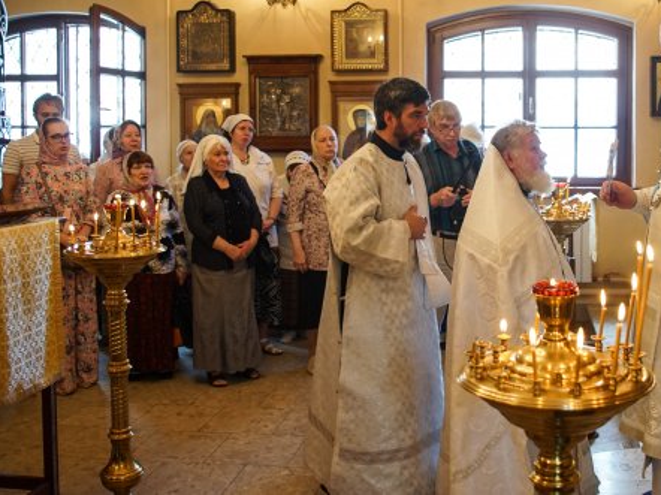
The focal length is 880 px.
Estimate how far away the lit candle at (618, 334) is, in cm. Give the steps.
Endpoints: (621, 302), (615, 374)
Actual size: about 14.3 cm
Apparent size = sqrt((621 - 615)^2 + (374 - 302)^2) = 72 px
Depth = focal length * actual size / apparent size = 880 * 14.3 / 72 = 174.8 cm
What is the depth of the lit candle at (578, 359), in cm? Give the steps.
Endpoints: (580, 327), (579, 385)
Actual size: about 11.4 cm
Apparent size = sqrt((580 - 579)^2 + (385 - 327)^2) = 58 px
Depth = focal length * actual size / apparent size = 880 * 11.4 / 58 = 173.0 cm
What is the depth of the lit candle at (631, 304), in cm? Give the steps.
Endpoints: (635, 272), (628, 345)
Actual size: about 15.1 cm
Apparent size = sqrt((635 - 628)^2 + (345 - 272)^2) = 73 px
Depth = focal length * actual size / apparent size = 880 * 15.1 / 73 = 182.0 cm
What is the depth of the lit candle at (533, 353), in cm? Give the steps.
Endpoints: (532, 326), (536, 387)
Actual size: about 11.9 cm
Apparent size = sqrt((536 - 532)^2 + (387 - 326)^2) = 61 px
Depth = focal length * actual size / apparent size = 880 * 11.9 / 61 = 171.7 cm
